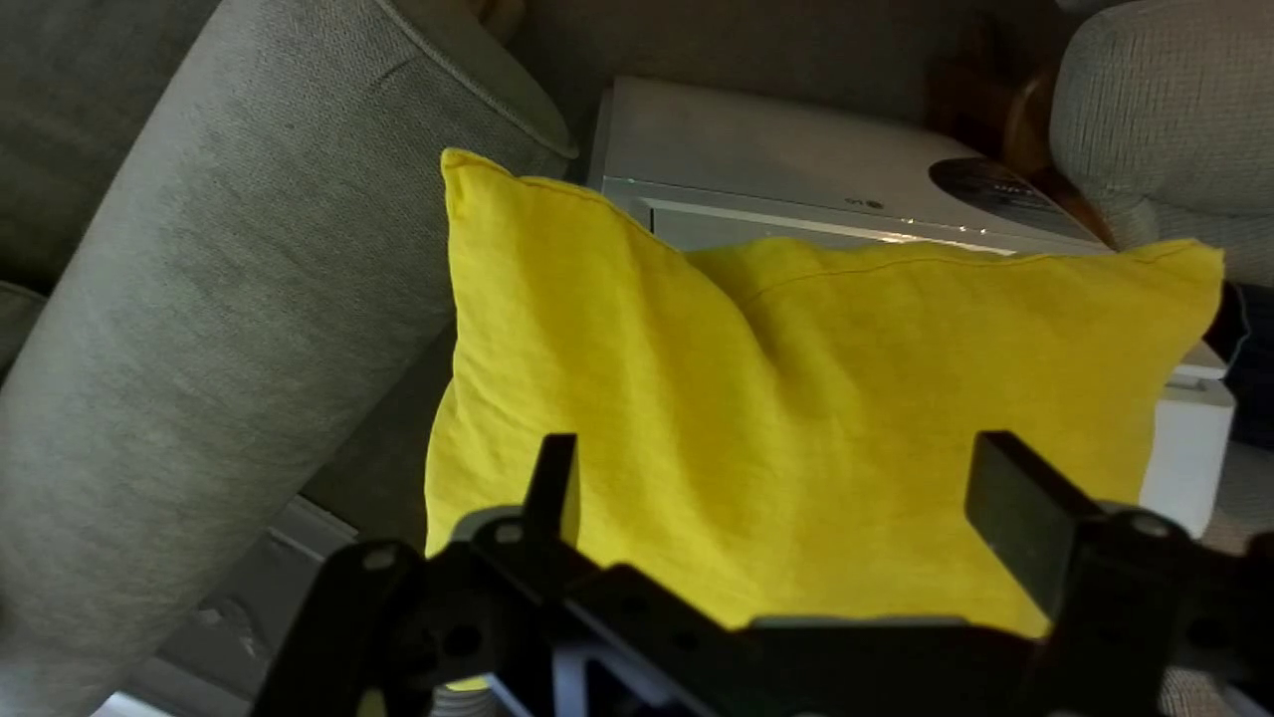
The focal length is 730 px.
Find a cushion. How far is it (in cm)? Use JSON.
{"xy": [845, 399], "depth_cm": 31.7}
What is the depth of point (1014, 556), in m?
0.14
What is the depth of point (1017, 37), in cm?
114.3
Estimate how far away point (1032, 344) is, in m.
0.34
